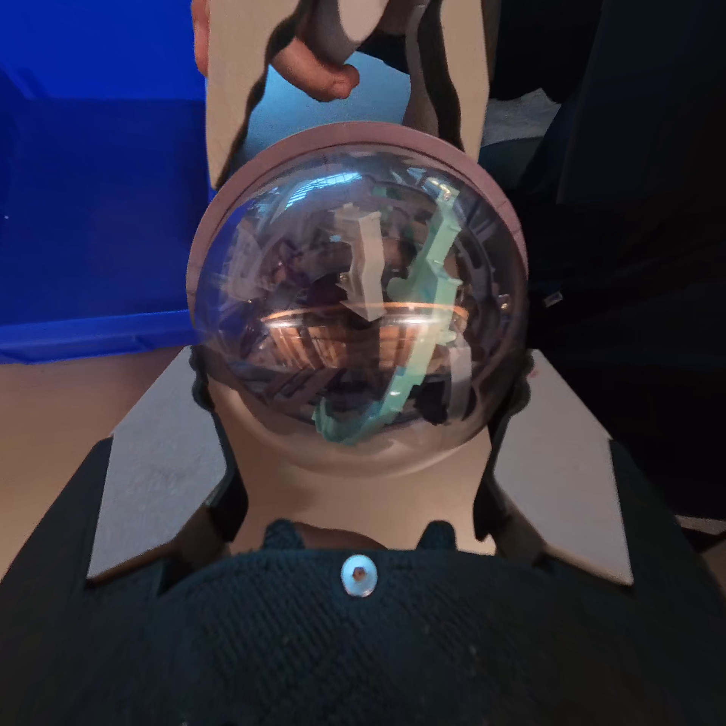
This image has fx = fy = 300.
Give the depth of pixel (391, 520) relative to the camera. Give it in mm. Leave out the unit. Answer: 222
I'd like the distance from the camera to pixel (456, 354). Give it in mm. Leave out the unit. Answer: 105
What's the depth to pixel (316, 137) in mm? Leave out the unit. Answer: 106
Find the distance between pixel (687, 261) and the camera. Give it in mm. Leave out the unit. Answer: 197
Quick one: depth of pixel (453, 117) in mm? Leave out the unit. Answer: 152
